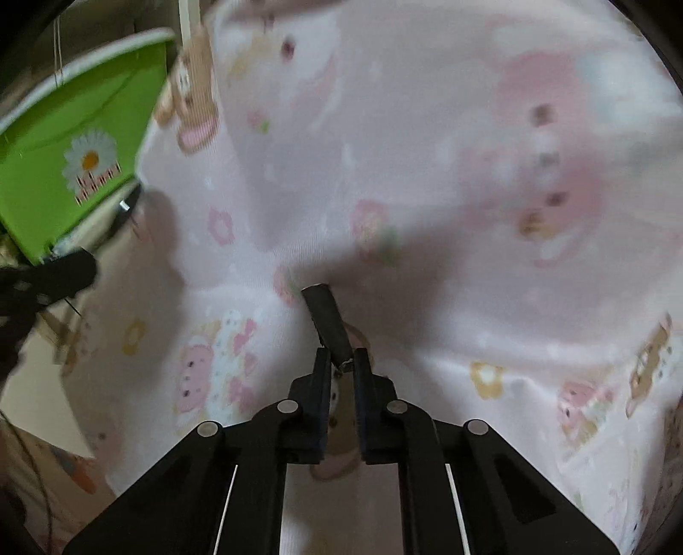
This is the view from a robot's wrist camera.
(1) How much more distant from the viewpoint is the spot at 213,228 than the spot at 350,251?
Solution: Approx. 3.6 centimetres.
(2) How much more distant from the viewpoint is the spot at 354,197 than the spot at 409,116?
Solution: Approx. 3.3 centimetres.
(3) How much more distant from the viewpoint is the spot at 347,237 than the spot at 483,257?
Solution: Approx. 2.7 centimetres.
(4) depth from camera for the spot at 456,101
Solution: Approx. 6.3 centimetres.
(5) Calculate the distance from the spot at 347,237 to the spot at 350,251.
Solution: Approx. 0.8 centimetres.
